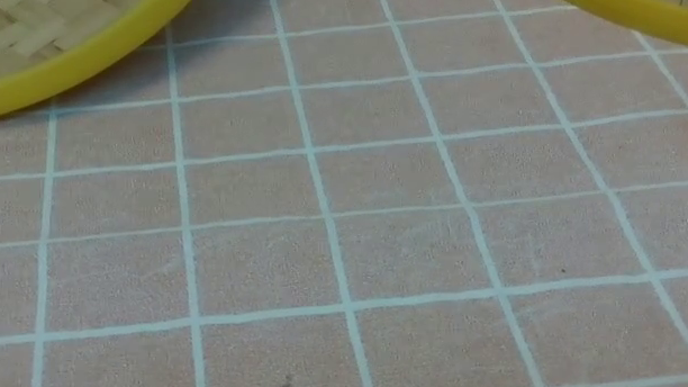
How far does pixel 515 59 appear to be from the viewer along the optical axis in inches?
16.37

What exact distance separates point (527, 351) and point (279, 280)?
77 millimetres

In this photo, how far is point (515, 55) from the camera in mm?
417

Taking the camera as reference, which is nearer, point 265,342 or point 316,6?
point 265,342

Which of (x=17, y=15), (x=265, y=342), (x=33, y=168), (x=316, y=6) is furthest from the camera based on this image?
(x=316, y=6)

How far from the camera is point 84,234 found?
1.088 ft

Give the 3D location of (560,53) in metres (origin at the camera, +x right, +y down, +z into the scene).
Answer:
(0.085, -0.056, 0.419)

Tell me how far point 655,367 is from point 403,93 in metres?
0.146

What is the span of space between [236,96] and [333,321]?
122 millimetres

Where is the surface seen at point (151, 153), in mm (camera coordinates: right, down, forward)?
(-70, -15, 364)

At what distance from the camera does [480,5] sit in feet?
1.465

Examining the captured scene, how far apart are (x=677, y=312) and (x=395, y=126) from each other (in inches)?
4.71

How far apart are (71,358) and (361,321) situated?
0.287ft

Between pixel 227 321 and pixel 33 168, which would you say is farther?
pixel 33 168

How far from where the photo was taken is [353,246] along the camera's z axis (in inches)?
13.05

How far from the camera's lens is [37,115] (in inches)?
14.96

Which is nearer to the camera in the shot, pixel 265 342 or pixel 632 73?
pixel 265 342

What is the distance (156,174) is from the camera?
0.356m

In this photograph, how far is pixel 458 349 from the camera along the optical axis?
301 millimetres

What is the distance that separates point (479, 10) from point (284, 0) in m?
0.083

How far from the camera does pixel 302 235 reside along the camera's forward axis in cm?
33.4

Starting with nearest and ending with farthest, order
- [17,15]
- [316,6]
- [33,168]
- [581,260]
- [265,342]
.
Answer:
[265,342]
[581,260]
[33,168]
[17,15]
[316,6]

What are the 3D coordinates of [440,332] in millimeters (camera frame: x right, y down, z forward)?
(28, 41, 306)
